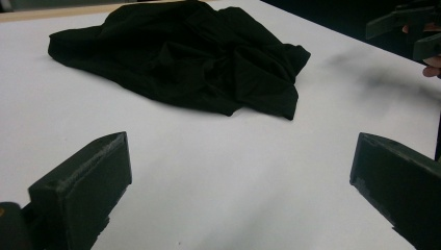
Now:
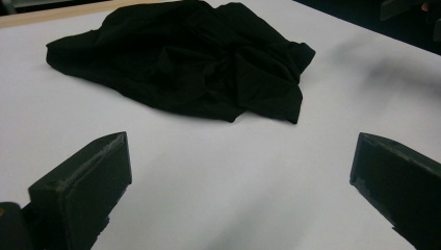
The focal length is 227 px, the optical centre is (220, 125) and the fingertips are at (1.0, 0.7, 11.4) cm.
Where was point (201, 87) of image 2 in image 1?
[200, 79]
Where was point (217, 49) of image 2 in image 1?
[217, 48]
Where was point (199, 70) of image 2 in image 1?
[199, 64]
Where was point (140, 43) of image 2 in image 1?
[142, 38]
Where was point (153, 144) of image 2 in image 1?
[152, 134]
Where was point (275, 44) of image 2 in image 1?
[271, 45]
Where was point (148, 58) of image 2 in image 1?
[148, 54]
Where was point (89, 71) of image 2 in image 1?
[91, 63]
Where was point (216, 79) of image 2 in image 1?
[215, 75]
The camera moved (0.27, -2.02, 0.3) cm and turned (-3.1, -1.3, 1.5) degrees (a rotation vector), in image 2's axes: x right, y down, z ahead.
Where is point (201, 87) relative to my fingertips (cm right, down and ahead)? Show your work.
Match in image 1: (200, 79)
Lens distortion: small
Corrected for the turn = (200, 79) rotated by (3.1, 1.3, -1.5) degrees = (204, 67)
Shift in y = 67 - 87 = -20 px
Pixels from centre = 67 - 125 = -58 px
Depth = (focal length × move down - pixels from centre × move ahead) / shift = (227 × (-2.02) - (-58) × 0.3) / (-20) = (-458.54 - (-17.4)) / (-20) = -441.14 / (-20) = 22.1 cm
Right of the camera = (x - centre x) × depth / focal length = (201 - 220) × 22.1 / 227 = -1.8 cm
Down from the camera = (y - centre y) × depth / focal length = (87 - 125) × 22.1 / 227 = -3.7 cm
Offset = (right, down, depth) - fingertips = (-1.8, -3.7, 22.1) - (1.0, 0.7, 11.4) = (-2.8, -4.4, 10.7) cm
Would closing now pinch that exact spot? no
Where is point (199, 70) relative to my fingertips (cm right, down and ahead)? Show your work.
Match in image 1: (199, 64)
Lens distortion: small
Corrected for the turn = (199, 64) rotated by (3.1, 1.3, -1.5) degrees = (202, 51)
Shift in y = 51 - 70 = -19 px
Pixels from centre = 51 - 125 = -74 px
Depth = (focal length × move down - pixels from centre × move ahead) / shift = (227 × (-2.02) - (-74) × 0.3) / (-19) = (-458.54 - (-22.2)) / (-19) = -436.34 / (-19) = 23.0 cm
Right of the camera = (x - centre x) × depth / focal length = (199 - 220) × 23.0 / 227 = -2.1 cm
Down from the camera = (y - centre y) × depth / focal length = (70 - 125) × 23.0 / 227 = -5.6 cm
Offset = (right, down, depth) - fingertips = (-2.1, -5.6, 23.0) - (1.0, 0.7, 11.4) = (-3.1, -6.3, 11.6) cm
Would closing now pinch that exact spot? no
